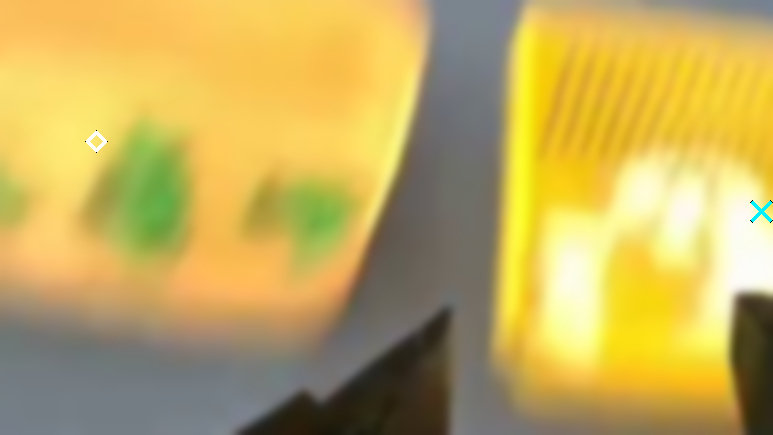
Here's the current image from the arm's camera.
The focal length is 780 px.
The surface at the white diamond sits 8.0 inches from the gripper's fingertips.
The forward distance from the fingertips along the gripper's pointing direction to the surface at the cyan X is 6.5 inches.
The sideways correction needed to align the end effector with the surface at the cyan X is 3.3 inches to the right.
